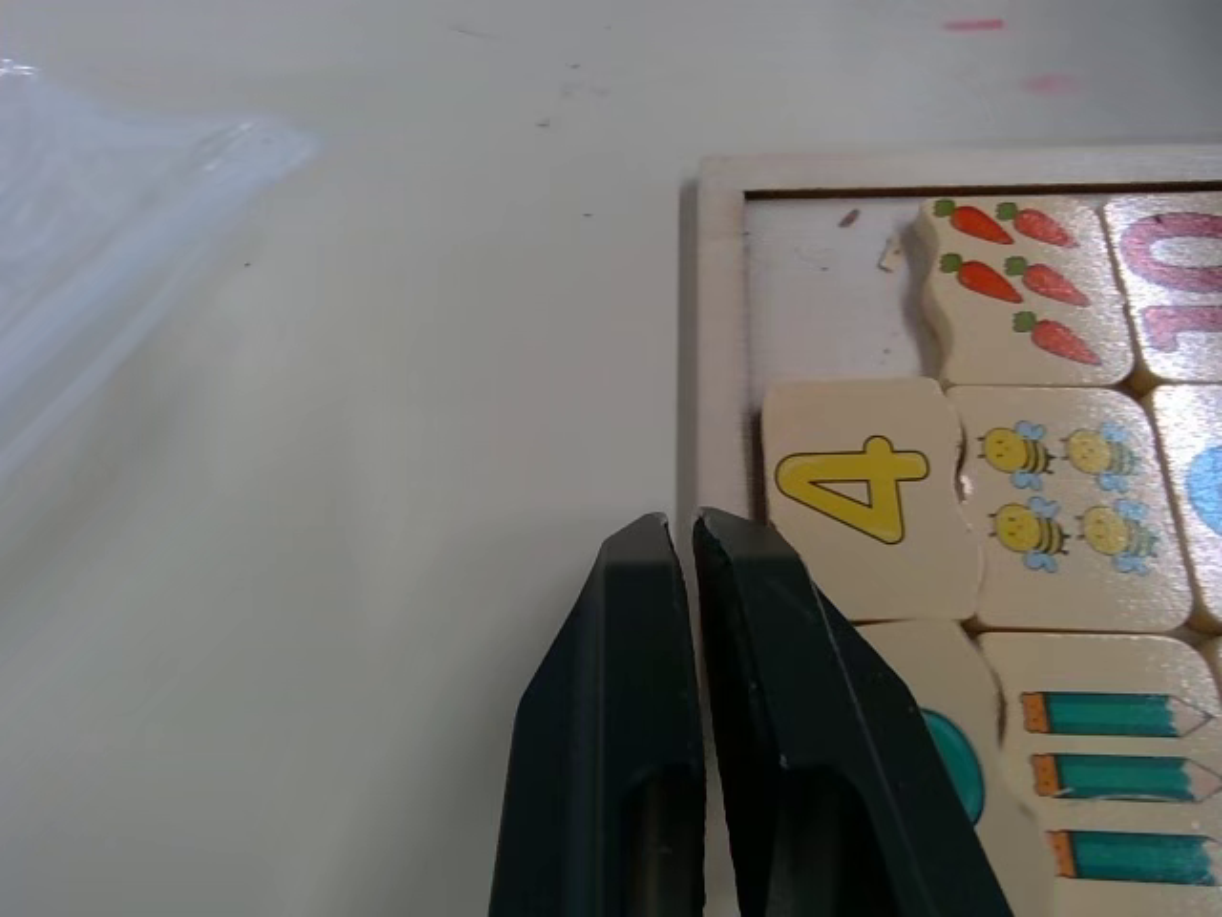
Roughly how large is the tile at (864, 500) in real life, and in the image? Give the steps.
Real size ≈ 2.6 cm
Edges: (767, 505), (956, 497)
Apparent size = sqrt((956 - 767)^2 + (505 - 497)^2) = 189 px
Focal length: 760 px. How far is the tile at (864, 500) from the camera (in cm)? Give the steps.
Distance = focal length * real size / apparent size = 760 * 2.6 / 189 = 10.5 cm
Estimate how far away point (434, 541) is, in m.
0.116
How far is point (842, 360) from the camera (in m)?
0.120
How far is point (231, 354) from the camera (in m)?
0.133
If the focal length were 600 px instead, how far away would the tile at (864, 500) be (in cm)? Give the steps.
Distance = focal length * real size / apparent size = 600 * 2.6 / 189 = 8.3 cm
